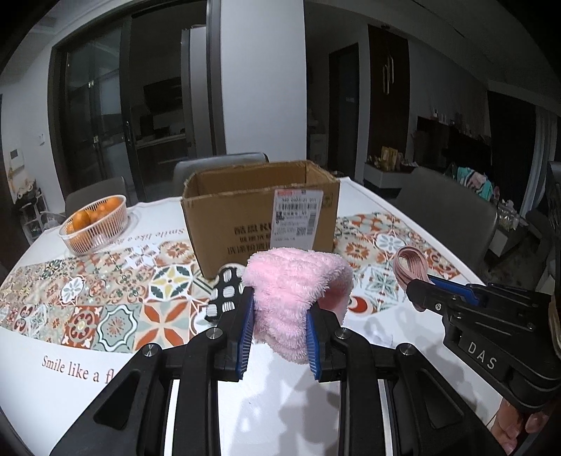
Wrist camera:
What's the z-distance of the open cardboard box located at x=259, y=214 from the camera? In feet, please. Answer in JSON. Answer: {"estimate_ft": 1.0}
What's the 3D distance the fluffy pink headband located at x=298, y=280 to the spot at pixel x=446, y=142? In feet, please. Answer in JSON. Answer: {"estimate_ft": 12.0}
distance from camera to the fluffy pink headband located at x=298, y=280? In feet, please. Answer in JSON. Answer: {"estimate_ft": 0.3}
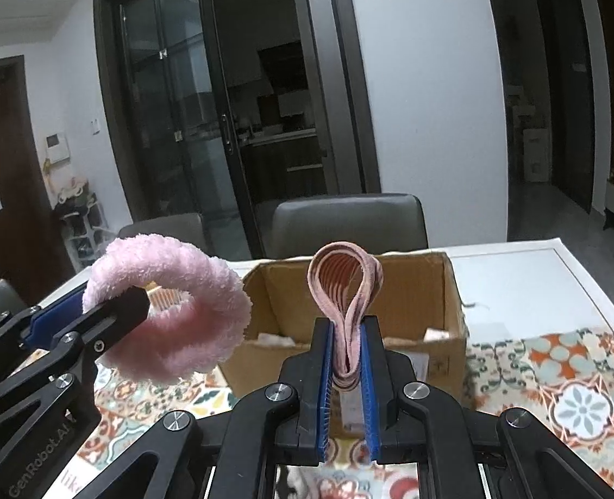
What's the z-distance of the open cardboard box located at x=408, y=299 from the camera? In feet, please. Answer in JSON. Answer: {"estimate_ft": 1.2}
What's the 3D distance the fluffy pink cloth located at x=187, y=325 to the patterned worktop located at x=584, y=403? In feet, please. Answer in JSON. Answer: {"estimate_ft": 1.3}
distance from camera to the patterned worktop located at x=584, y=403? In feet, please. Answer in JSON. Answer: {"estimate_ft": 0.8}
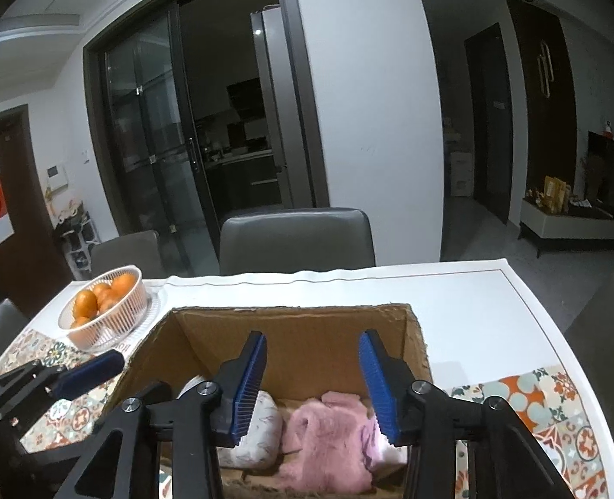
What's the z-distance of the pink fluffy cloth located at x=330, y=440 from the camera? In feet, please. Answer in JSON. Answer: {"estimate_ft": 0.7}
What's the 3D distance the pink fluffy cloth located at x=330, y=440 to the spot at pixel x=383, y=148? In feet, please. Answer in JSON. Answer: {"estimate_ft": 3.9}
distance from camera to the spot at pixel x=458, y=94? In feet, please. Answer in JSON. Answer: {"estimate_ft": 8.2}
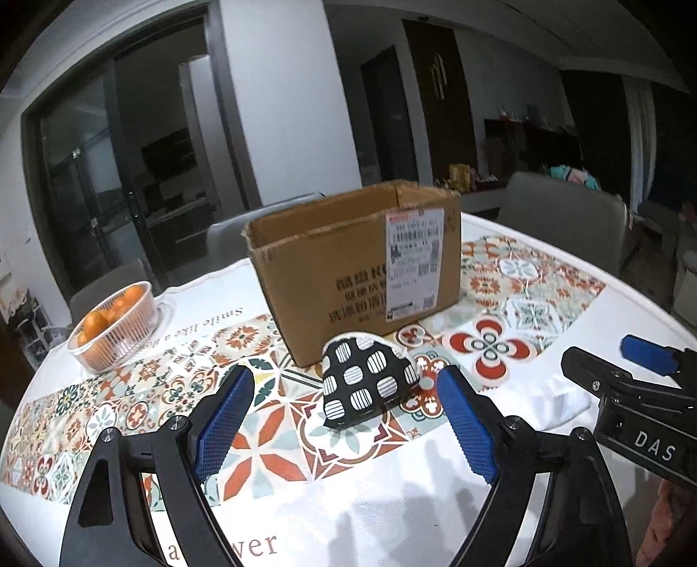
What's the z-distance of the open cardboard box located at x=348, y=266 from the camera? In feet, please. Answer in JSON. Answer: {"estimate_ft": 0.8}
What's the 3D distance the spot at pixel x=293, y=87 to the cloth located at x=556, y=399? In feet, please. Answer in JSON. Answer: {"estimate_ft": 5.2}
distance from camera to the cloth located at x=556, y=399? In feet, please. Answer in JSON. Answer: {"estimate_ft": 0.6}
